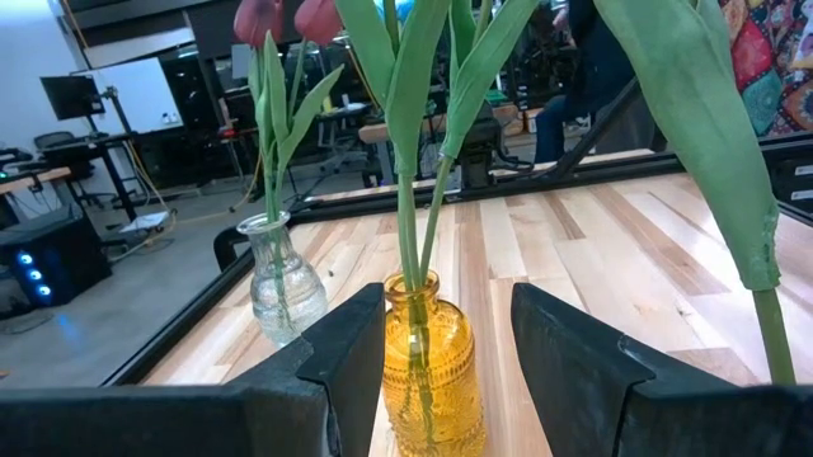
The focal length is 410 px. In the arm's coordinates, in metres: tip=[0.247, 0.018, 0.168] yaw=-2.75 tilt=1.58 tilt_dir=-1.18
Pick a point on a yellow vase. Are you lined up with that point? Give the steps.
Yellow vase: at (431, 370)
Going straight down, the gripper lands: below the picture
Error right in the picture ~ -0.015 m
Error up in the picture ~ 0.095 m
Picture right, in the arm's axes = (cos(yaw), sin(yaw)) = (cos(-2.75), sin(-2.75)) = (-0.924, -0.382)
Picture up, in the arm's axes = (-sin(yaw), cos(yaw)) = (0.382, -0.924)
Move = error right * picture right + error up * picture up = -0.015 * (-0.924, -0.382) + 0.095 * (0.382, -0.924) = (0.050, -0.082) m
New position = tip + move = (0.247, 0.018) + (0.050, -0.082) = (0.297, -0.064) m
Length of the move = sqrt(0.050**2 + (-0.082)**2) = 0.096 m
Lined up (within 0.02 m)? 0.096 >= 0.02, so no
